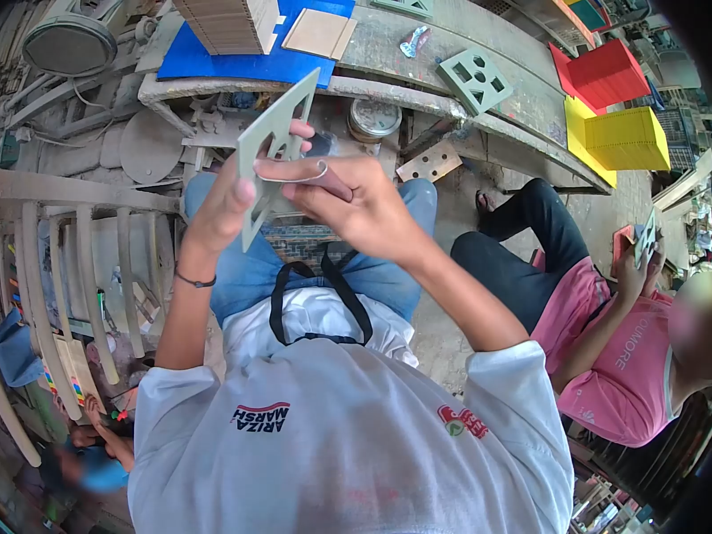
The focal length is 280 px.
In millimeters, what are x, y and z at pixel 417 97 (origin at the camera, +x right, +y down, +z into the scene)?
(123, -319, 439)

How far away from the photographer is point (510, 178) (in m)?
1.13

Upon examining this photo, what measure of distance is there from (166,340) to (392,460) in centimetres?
25.5

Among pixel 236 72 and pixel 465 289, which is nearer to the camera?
pixel 465 289

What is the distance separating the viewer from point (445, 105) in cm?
44.6

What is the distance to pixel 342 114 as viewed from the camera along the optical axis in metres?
0.70

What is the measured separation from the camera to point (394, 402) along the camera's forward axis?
21.4cm

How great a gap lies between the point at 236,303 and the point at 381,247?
337mm

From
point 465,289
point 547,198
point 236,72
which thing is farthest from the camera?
point 547,198

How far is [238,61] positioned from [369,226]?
444mm

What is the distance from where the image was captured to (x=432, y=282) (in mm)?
233

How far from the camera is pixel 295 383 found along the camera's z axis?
9.89 inches

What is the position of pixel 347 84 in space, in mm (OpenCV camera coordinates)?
(-8, -332, 419)

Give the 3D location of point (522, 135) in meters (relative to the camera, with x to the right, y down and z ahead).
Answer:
(0.384, -0.298, 0.487)

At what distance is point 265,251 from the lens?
1.620ft

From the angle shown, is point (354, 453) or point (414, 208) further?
point (414, 208)

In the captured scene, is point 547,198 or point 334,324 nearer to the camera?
point 334,324

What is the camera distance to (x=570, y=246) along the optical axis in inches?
24.16

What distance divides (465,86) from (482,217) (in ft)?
2.61

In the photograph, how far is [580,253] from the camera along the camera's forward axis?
59.9cm

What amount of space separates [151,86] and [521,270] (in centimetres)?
95.8

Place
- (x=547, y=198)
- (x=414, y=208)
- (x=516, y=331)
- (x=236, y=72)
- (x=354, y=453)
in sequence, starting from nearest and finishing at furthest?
(x=354, y=453)
(x=516, y=331)
(x=236, y=72)
(x=414, y=208)
(x=547, y=198)

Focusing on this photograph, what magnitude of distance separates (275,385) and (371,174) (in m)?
0.21
